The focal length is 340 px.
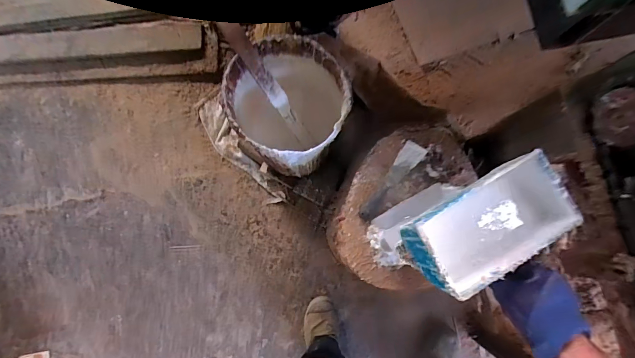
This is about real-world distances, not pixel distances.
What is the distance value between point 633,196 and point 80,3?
181.6 centimetres

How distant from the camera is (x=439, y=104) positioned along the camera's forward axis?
1233mm

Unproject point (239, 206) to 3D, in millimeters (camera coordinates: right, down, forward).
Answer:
(-263, 93, 1151)

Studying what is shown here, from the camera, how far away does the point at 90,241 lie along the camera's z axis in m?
1.149

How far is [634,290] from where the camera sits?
0.430m

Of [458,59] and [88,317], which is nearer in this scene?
[88,317]

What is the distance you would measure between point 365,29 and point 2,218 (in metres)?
1.451

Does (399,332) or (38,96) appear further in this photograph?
(38,96)

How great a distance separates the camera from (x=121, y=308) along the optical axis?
111.8 cm

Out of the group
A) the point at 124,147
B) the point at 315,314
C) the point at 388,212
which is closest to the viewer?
the point at 388,212

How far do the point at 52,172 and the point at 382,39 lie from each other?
1.300 meters

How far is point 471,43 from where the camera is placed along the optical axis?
1298mm

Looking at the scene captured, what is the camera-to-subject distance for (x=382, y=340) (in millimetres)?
1101

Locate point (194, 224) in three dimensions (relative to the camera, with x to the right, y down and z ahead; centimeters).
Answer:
(-41.9, 15.4, 115.3)

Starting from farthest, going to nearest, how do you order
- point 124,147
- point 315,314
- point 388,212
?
point 124,147 → point 315,314 → point 388,212

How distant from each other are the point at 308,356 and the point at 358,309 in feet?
0.712

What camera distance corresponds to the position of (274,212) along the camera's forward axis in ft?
3.762

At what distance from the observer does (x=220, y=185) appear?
3.835 feet

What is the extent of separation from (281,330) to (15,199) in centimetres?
102.3

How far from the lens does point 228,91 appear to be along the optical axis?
0.801 metres

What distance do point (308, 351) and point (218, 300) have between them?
1.079 ft

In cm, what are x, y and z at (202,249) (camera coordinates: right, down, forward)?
(-38.7, 23.6, 114.0)

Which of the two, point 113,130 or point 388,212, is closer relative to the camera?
point 388,212
